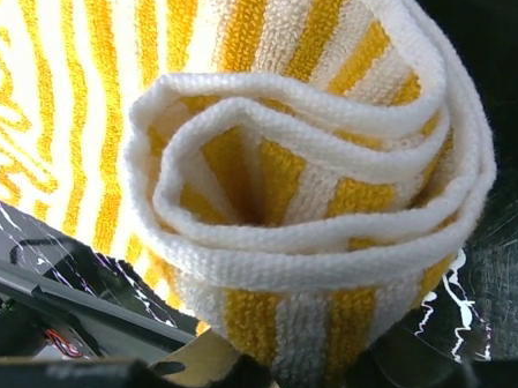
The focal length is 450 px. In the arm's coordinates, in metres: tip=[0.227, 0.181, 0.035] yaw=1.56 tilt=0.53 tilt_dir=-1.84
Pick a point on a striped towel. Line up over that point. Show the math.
Striped towel: at (241, 116)
Going straight down, the gripper lands at: (346, 229)
Offset right in the picture ~ 0.004 m
Offset up in the picture ~ 0.075 m
Picture right, in the arm's axes = (cos(yaw), sin(yaw)) = (cos(1.56), sin(1.56)) = (0.011, 1.000)
Picture up, in the arm's axes = (-sin(yaw), cos(yaw)) = (-1.000, 0.011)
Move = offset right * picture right + offset up * picture up = 0.004 * (0.011, 1.000) + 0.075 * (-1.000, 0.011) = (-0.075, 0.005) m
New position = tip + move = (0.227, 0.181) + (-0.075, 0.005) = (0.152, 0.186) m
Length of the move = sqrt((-0.075)**2 + 0.005**2) = 0.075 m
Lined up before the move (within 0.02 m)? 0.075 >= 0.02, so no
